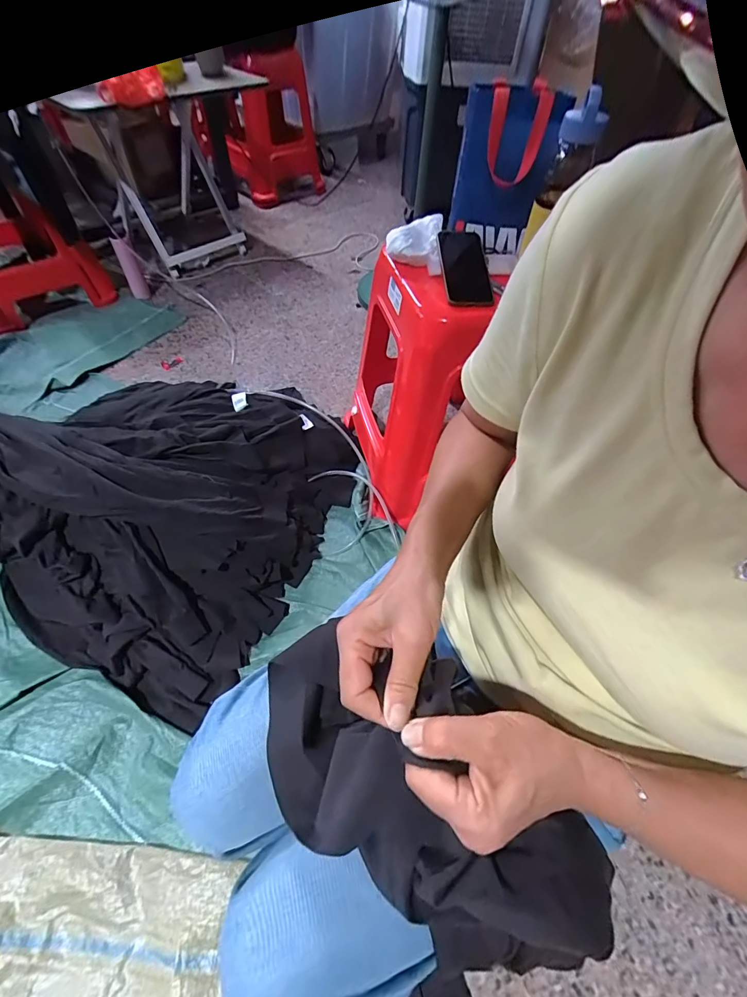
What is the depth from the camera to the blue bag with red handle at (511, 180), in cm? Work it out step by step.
Opposite edges: (547, 86), (485, 252)
Physical size across the view ≈ 28.9 cm
Apparent size = √((547 - 485)² + (252 - 86)²) = 177 px
Focal length ≈ 400 px
Distance from the camera = focal length · physical size / apparent size = 400 · 28.9 / 177 = 65.3 cm
